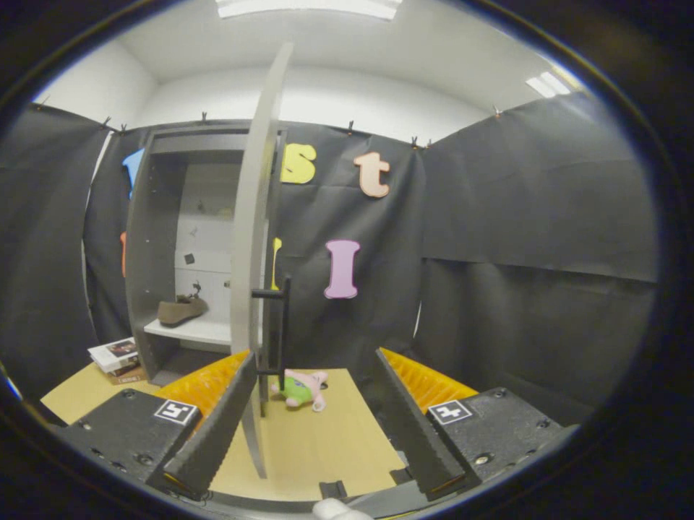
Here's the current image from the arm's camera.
the spot at (x=320, y=170) depth value: 105.5 centimetres
the white shelf at (x=196, y=331) range from camera: 52.6 centimetres
greater camera distance (the spot at (x=315, y=165), the spot at (x=270, y=271)): the spot at (x=315, y=165)
camera range to the spot at (x=323, y=206): 106.2 centimetres
the spot at (x=468, y=226) depth from viewpoint: 87.7 centimetres
the spot at (x=438, y=129) camera distance: 119.6 centimetres
